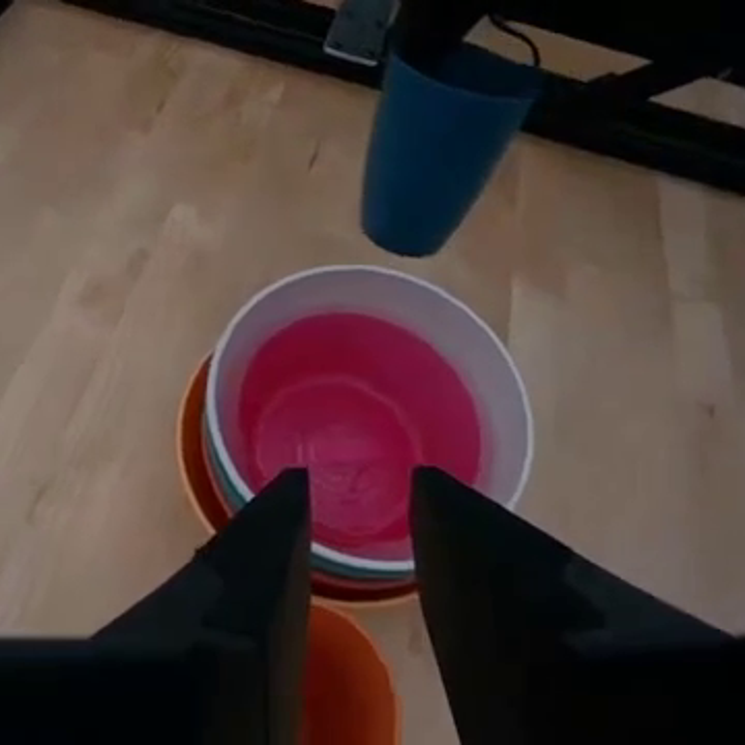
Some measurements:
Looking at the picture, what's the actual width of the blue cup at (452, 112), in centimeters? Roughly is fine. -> 7 centimeters
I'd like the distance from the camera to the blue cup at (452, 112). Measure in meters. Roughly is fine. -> 0.32 meters
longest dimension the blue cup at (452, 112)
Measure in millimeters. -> 115 millimeters
